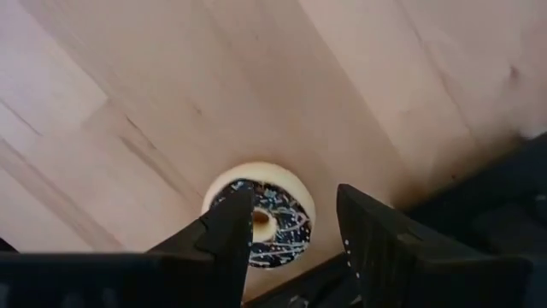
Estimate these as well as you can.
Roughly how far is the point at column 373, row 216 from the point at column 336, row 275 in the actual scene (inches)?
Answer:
6.3
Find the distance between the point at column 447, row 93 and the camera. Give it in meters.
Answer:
0.178
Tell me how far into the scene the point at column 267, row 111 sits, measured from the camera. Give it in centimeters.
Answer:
19.1
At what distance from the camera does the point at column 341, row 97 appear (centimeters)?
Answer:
18.4
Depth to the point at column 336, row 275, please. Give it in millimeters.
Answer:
217
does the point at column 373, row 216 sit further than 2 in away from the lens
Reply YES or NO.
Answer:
YES
